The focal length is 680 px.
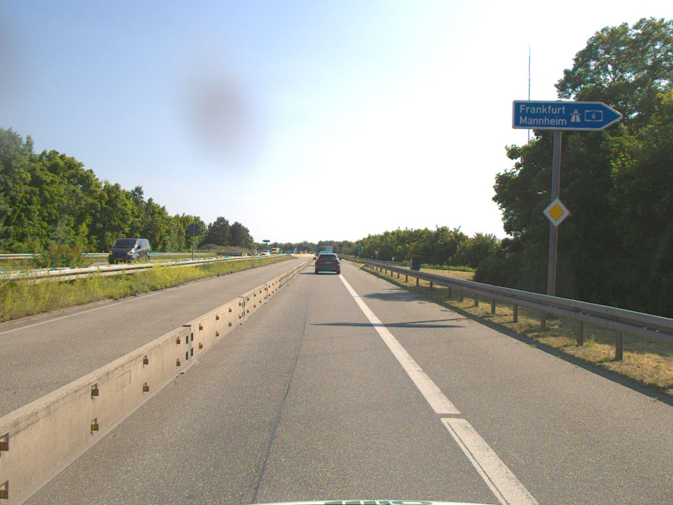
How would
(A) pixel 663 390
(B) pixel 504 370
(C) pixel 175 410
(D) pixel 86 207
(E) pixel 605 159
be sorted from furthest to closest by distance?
(D) pixel 86 207 > (E) pixel 605 159 > (B) pixel 504 370 > (A) pixel 663 390 > (C) pixel 175 410

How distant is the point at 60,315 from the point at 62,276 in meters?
2.37

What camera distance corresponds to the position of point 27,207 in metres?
57.7

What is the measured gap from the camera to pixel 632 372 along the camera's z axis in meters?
9.07

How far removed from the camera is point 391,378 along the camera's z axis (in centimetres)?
863

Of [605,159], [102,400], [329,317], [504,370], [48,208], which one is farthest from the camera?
[48,208]

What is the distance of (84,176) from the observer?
6828 centimetres

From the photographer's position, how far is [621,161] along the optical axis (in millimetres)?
27447

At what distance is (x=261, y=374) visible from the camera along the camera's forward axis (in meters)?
8.77

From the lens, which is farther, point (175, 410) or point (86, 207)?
point (86, 207)

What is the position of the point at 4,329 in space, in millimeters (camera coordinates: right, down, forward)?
(-6523, 1443, 13432)

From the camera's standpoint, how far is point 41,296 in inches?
627

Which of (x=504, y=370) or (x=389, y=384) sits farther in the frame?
(x=504, y=370)

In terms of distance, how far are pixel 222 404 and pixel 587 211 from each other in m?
26.9

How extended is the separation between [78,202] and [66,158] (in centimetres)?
751

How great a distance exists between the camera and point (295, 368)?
9.26m

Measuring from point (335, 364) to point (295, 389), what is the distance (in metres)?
1.86

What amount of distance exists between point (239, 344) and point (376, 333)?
9.72 feet

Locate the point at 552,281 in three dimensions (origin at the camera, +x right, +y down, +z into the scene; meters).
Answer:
(8.54, 1.10, 26.84)

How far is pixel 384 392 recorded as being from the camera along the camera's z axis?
25.5ft

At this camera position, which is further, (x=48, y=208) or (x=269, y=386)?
(x=48, y=208)

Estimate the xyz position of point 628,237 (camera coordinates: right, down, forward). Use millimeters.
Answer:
(10827, -527, 25069)

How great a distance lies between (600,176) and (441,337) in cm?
1775
